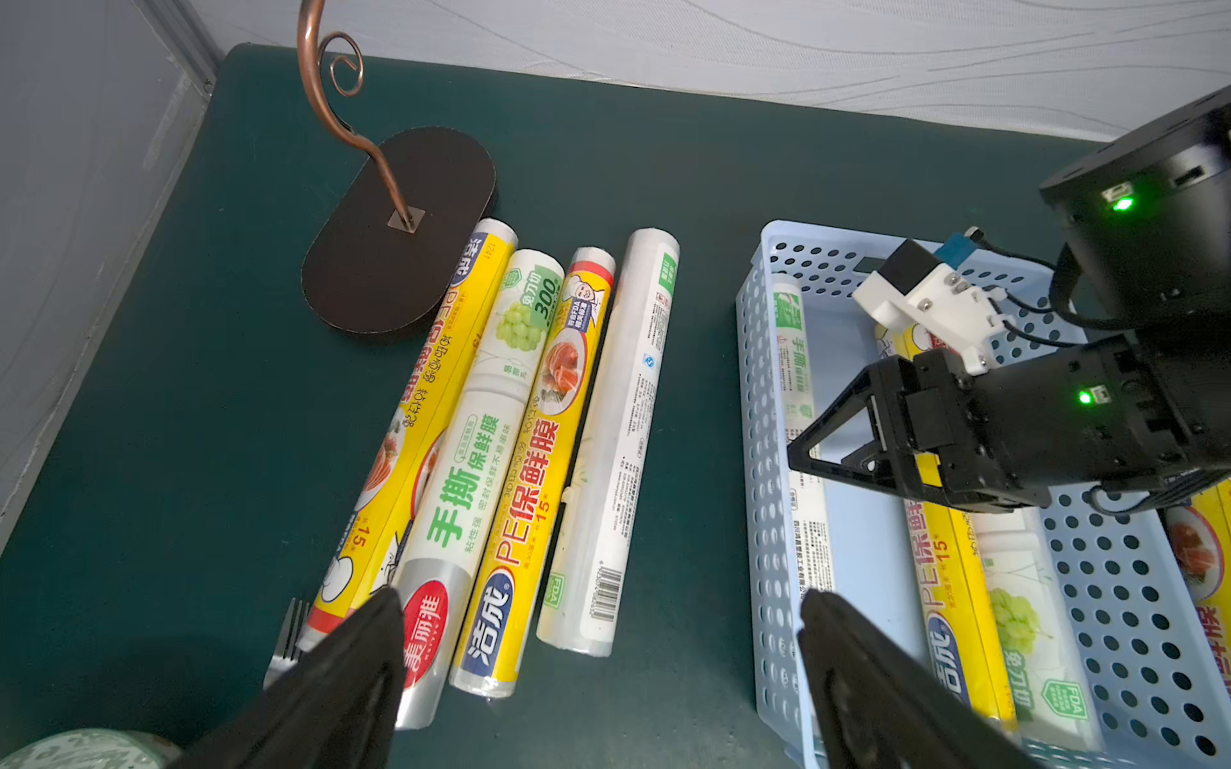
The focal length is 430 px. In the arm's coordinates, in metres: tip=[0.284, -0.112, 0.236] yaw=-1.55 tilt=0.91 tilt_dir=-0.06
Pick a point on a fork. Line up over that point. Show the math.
Fork: at (288, 642)
Spot straight below the gripper: (576, 598)
Offset right in the picture ≈ -0.182 m
Offset up in the picture ≈ -0.024 m
Picture right, in the arm's axes = (cos(yaw), sin(yaw)) = (cos(-1.55), sin(-1.55)) = (0.021, -1.000)
Picture up, in the arm's axes = (-sin(yaw), cos(yaw)) = (1.000, 0.021)
Move = offset right × picture right + offset up × picture up = -0.182 × (0.021, -1.000) + (-0.024) × (1.000, 0.021) = (-0.028, 0.181) m
Goal = tip + move = (0.284, -0.112) + (-0.028, 0.181) = (0.256, 0.069) m
Length of the move = √((-0.028)² + 0.181²) = 0.183 m
Lined up already (within 0.02 m)? 0.183 ≥ 0.02, so no
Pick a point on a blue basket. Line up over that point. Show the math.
Blue basket: at (1117, 543)
Spot straight below the gripper: (576, 598)
Offset right in the picture ≈ 0.365 m
Offset up in the picture ≈ 0.030 m
Picture right, in the arm's axes = (cos(yaw), sin(yaw)) = (cos(-1.55), sin(-1.55)) = (0.021, -1.000)
Picture up, in the arm's axes = (-sin(yaw), cos(yaw)) = (1.000, 0.021)
Move = offset right × picture right + offset up × picture up = 0.365 × (0.021, -1.000) + 0.030 × (1.000, 0.021) = (0.038, -0.364) m
Goal = tip + move = (0.284, -0.112) + (0.038, -0.364) = (0.322, -0.476) m
Length of the move = √(0.038² + (-0.364)²) = 0.366 m
Lined up already (within 0.02 m)? 0.366 ≥ 0.02, so no
